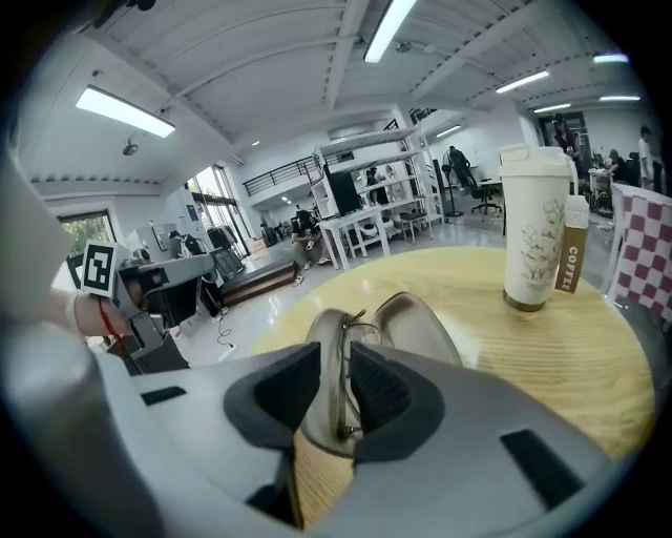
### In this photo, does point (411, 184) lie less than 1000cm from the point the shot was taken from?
yes

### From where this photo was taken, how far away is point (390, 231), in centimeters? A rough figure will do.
approx. 261cm

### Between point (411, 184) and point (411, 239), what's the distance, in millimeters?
approx. 3113mm

